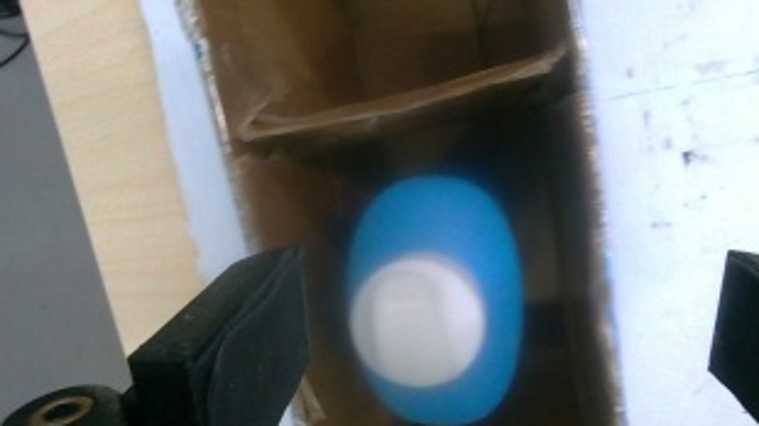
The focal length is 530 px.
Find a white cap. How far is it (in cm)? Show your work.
Location: (417, 309)
Opposite edges: (417, 255), (417, 385)
Size in pixels = 385 − 255 = 130 px
Physical size ≈ 3.2 cm
Distance from the camera = focal length × physical size / size in pixels = 530 × 3.2 / 130 = 13.0 cm
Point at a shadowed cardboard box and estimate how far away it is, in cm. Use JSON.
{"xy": [392, 52], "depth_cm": 30.2}
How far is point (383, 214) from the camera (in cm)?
15.2
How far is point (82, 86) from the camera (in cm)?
34.1
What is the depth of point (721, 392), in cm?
32.4
